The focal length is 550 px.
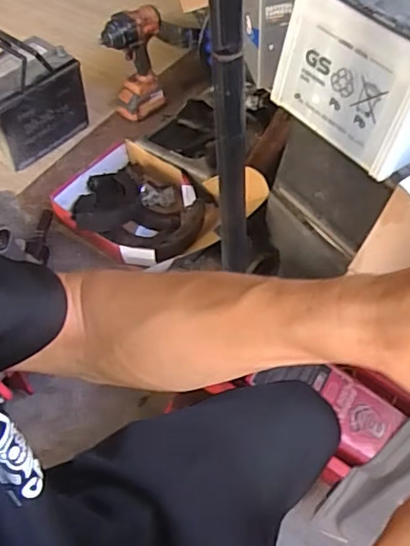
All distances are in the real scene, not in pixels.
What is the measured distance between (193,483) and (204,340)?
343 millimetres

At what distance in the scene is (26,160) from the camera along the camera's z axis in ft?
4.158

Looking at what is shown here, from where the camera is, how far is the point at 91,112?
134.4 cm

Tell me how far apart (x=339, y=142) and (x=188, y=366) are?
510 millimetres

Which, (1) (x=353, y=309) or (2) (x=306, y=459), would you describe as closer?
(1) (x=353, y=309)

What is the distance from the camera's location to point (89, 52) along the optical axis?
1.650 m

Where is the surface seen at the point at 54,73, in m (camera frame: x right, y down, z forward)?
(-0.335, -0.445, 1.185)

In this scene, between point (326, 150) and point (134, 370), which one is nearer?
point (134, 370)

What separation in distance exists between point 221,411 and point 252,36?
2.943 feet

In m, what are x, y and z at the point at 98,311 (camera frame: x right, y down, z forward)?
(-0.071, 0.025, 0.365)

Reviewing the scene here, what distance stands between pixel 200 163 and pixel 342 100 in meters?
0.506

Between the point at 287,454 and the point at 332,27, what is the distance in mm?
517

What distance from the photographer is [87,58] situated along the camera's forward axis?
1.646 m

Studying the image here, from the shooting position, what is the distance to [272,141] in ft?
3.962

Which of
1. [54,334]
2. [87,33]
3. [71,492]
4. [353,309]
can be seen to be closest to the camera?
[353,309]

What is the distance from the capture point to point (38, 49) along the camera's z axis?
46.38 inches

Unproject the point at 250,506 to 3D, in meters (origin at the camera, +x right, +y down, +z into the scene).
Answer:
(0.048, 0.249, 0.606)

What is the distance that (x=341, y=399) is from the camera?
84.6 cm

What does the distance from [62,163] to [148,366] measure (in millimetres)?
1026

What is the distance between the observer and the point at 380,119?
68.4 centimetres

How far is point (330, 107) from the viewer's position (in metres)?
0.740

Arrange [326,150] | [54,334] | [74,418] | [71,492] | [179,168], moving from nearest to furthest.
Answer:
[54,334] → [71,492] → [326,150] → [74,418] → [179,168]

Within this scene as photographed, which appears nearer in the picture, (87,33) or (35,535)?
(35,535)
